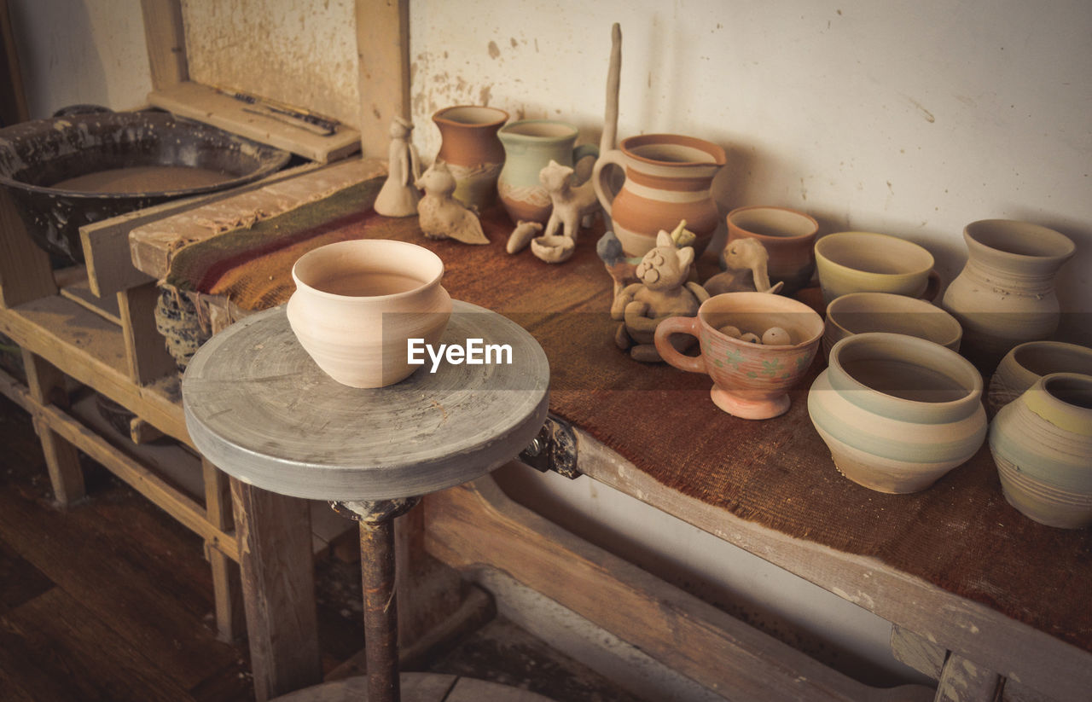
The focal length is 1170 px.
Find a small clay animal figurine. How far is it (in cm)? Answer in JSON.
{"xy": [655, 297], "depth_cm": 112.0}
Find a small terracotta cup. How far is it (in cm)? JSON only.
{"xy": [740, 358], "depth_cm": 101.5}
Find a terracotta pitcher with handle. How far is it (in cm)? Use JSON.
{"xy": [659, 188], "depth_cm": 123.1}
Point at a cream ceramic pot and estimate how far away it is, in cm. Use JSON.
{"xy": [897, 410], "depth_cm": 93.2}
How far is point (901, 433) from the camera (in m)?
0.933
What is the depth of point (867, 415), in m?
0.943
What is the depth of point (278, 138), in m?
1.622
